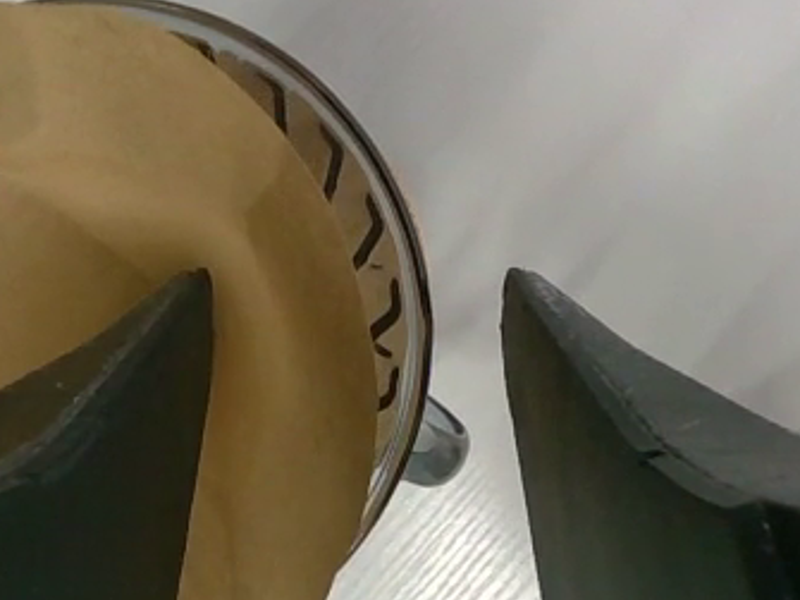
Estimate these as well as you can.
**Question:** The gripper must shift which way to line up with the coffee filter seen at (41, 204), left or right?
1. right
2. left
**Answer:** 2.

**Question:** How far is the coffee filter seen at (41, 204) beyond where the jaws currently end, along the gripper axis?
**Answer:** 10 mm

